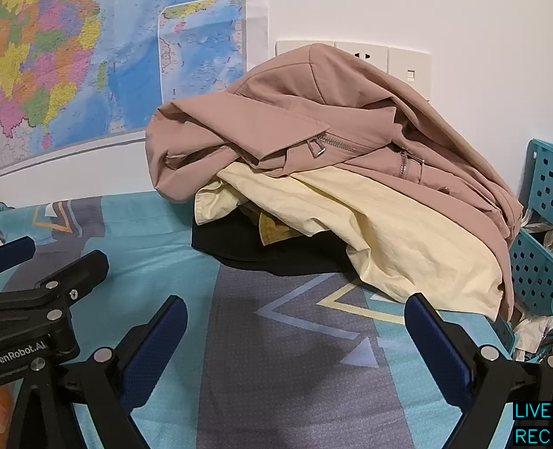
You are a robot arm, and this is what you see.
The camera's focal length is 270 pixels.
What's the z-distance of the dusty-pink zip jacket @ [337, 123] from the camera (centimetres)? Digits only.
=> 25.9
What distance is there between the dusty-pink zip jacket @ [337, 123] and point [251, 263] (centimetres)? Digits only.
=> 18.9
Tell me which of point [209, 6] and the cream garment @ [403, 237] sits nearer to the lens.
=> cream garment @ [403, 237]
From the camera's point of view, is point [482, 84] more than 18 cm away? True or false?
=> True
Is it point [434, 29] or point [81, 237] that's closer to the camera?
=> point [434, 29]
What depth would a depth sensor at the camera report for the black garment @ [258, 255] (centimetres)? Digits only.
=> 32.8
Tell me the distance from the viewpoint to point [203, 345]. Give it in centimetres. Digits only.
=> 23.9
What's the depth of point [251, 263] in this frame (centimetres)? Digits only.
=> 32.8
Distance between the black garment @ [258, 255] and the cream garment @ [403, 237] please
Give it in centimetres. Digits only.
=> 17.0
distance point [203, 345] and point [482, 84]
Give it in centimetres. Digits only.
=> 58.4
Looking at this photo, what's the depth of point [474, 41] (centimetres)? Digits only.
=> 29.9
